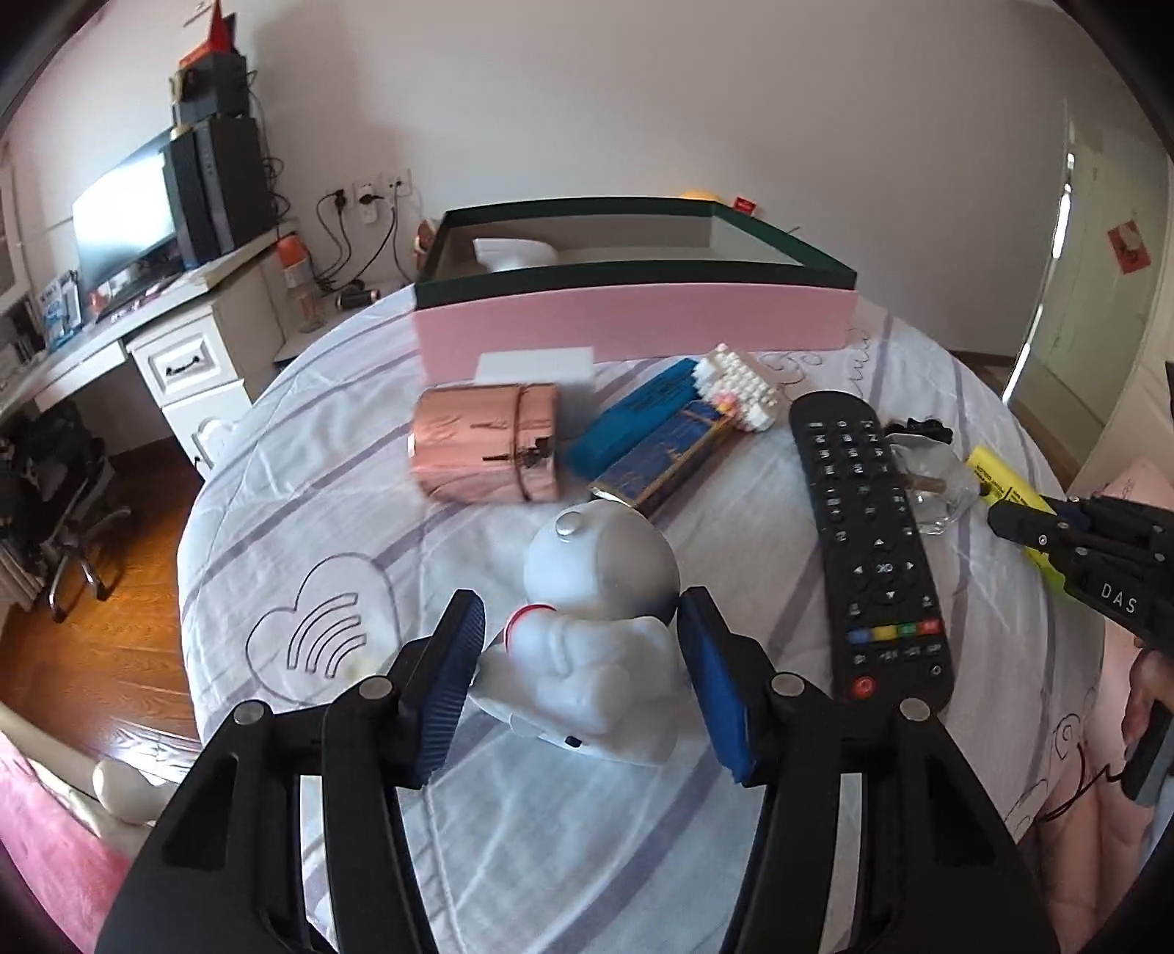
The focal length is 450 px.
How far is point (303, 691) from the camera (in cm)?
11.3
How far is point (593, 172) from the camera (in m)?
1.082
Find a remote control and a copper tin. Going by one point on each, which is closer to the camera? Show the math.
Remote control: at (890, 650), depth: about 10.9 cm
Copper tin: at (478, 445), depth: about 15.0 cm
Comparison: 10.9 < 15.0
Closer to the camera: remote control
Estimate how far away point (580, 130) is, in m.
0.987
